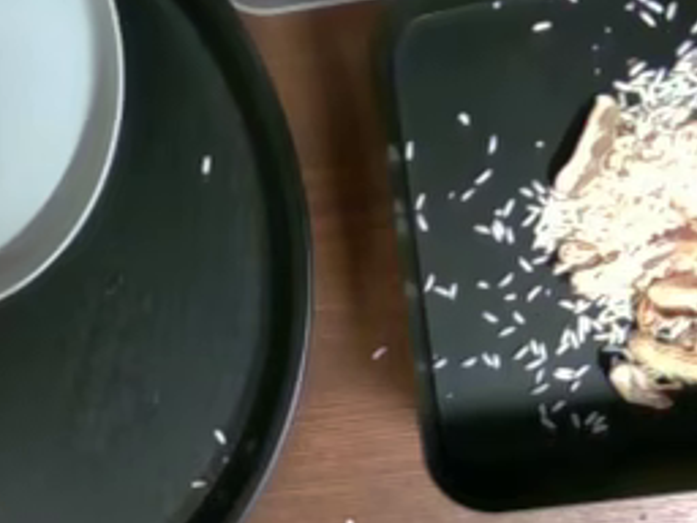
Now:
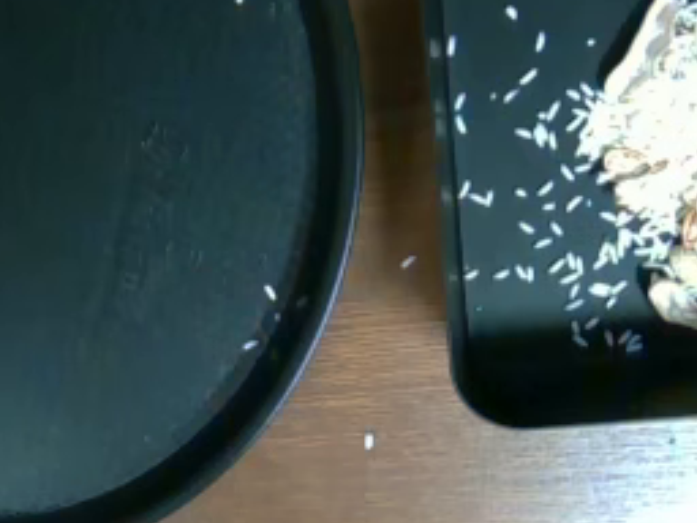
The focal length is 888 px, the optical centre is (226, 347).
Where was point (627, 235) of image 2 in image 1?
[586, 321]
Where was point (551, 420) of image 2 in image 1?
[525, 501]
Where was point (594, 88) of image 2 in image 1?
[546, 186]
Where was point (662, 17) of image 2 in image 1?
[604, 120]
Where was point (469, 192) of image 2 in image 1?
[434, 285]
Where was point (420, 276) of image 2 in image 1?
[391, 365]
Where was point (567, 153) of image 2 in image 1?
[524, 247]
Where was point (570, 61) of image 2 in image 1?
[521, 162]
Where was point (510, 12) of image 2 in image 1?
[463, 118]
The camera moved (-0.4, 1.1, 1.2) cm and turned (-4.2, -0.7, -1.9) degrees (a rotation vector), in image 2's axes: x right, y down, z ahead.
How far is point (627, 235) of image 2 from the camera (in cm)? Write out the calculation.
Same point in image 1: (586, 321)
Lens distortion: small
Without the rotation = (586, 321) rotated by (4.2, 0.7, 1.9) degrees = (602, 268)
Disparity in y = 268 − 235 = 33 px
Pixels from centre = 268 − 347 = -79 px
Depth = (focal length × move down − pixels from centre × move ahead) / disparity = (888 × 1.1 − (-79) × 1.2) / 33 = (976.8 − (-94.8)) / 33 = 1071.6 / 33 = 32.5 cm
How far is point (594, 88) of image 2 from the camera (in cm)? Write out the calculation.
Same point in image 1: (546, 186)
Lens distortion: small
Without the rotation = (546, 186) rotated by (4.2, 0.7, 1.9) degrees = (570, 128)
Disparity in y = 128 − 88 = 40 px
Pixels from centre = 128 − 347 = -219 px
Depth = (focal length × move down − pixels from centre × move ahead) / disparity = (888 × 1.1 − (-219) × 1.2) / 40 = (976.8 − (-262.8)) / 40 = 1239.6 / 40 = 31.0 cm
